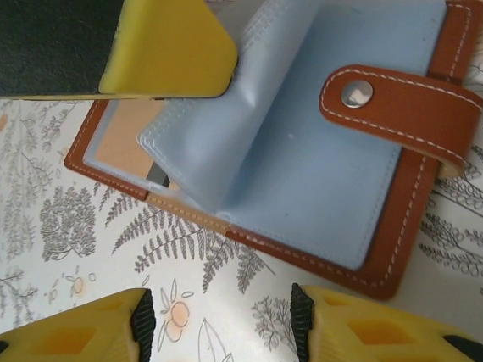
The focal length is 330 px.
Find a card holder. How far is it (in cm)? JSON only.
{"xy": [319, 182], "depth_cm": 11.0}
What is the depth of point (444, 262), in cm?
9.9
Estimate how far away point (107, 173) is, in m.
0.16
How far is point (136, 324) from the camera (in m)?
0.08
